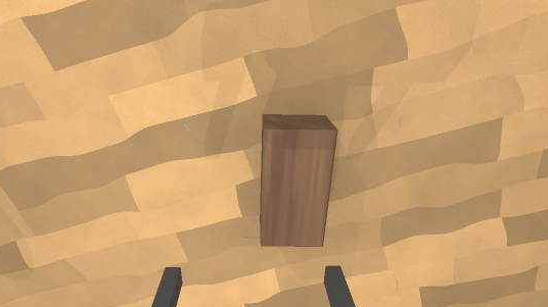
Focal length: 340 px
Q: Where does the block sit, left or right, with respect to the gripper?
A: Right
Q: Estimate how far pixel [290, 120] sits to the left or right of the gripper tips. Report lengths in cm.
A: Right: 1.9 cm
Q: alignment move for pixel [546, 10] in cm?
A: Right: 14.0 cm / up: 10.9 cm
Q: How much distance separates the camera from the block in cm?
A: 16.3 cm
Q: How far must the end effector move forward until its tips are level with pixel [56, 264] in cm?
A: 5.8 cm
Q: Up-down offset from the TCP line to the block, per the wrist camera in cm?
A: Up: 3.6 cm
